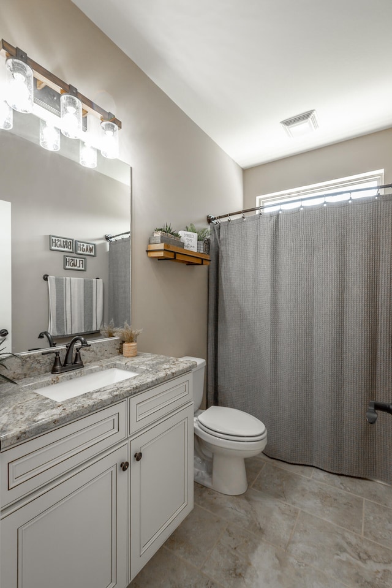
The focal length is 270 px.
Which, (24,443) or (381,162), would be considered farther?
(381,162)

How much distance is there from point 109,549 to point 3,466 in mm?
589

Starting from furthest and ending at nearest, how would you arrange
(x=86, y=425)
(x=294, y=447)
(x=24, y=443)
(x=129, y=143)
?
1. (x=294, y=447)
2. (x=129, y=143)
3. (x=86, y=425)
4. (x=24, y=443)

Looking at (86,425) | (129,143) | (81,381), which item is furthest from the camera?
(129,143)

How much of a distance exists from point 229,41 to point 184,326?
1.87m

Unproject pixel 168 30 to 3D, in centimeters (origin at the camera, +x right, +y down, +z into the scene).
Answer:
(-16, -149, 154)

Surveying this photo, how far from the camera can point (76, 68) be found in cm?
141

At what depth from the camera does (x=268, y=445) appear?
2.14 m

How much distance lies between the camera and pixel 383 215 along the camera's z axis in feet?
5.90

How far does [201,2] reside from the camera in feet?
4.57

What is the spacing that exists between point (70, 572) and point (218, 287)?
1963 millimetres

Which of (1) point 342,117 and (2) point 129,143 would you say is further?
(1) point 342,117

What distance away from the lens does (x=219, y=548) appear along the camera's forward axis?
1370 mm

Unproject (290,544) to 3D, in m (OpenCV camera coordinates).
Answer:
(0.48, 1.27, 1.39)

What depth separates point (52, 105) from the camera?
1290 millimetres

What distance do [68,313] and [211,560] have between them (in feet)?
4.53

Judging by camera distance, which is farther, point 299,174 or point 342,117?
point 299,174

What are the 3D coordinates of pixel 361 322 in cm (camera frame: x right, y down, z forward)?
(113, 19, 185)

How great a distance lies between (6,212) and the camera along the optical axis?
44.9 inches

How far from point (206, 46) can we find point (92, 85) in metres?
0.73

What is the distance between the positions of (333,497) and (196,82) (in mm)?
2892

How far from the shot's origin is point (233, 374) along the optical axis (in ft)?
7.75

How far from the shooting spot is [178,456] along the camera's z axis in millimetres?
1340
